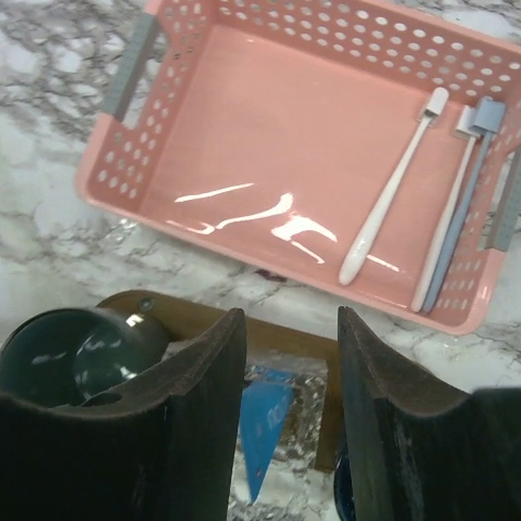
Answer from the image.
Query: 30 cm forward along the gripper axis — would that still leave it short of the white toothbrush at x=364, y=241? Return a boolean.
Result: False
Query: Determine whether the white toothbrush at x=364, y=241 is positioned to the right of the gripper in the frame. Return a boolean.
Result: True
